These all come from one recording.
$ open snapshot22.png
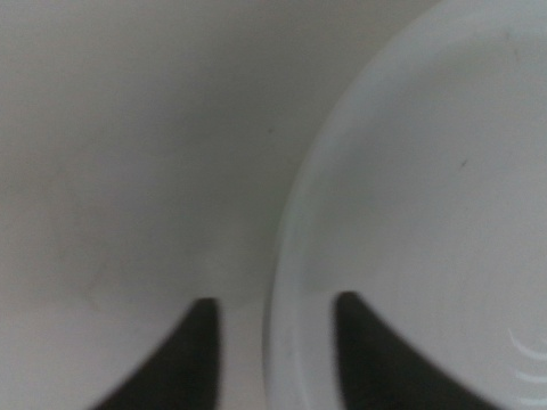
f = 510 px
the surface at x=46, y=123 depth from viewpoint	4.5 inches.
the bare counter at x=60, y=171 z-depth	4.5 inches.
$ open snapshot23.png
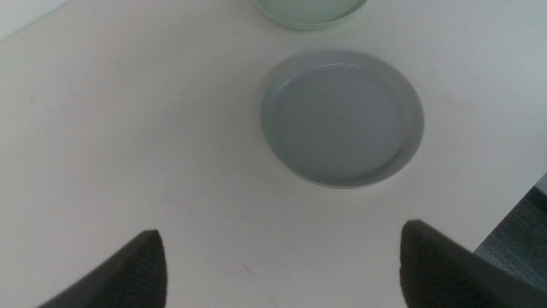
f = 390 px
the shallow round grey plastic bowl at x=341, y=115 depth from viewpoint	17.8 inches.
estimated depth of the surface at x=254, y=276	15.1 inches.
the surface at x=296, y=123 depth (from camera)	17.7 inches.
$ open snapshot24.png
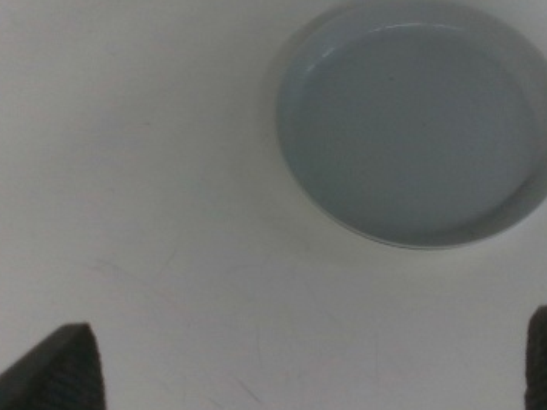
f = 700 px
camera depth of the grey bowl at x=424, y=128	17.4 inches.
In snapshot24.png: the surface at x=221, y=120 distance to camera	18.4 inches.
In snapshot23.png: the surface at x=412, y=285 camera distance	4.3 inches.
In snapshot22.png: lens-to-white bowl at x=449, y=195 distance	5.2 inches.
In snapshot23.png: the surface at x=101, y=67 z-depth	20.2 inches.
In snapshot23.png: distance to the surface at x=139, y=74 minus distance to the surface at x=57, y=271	4.2 inches.
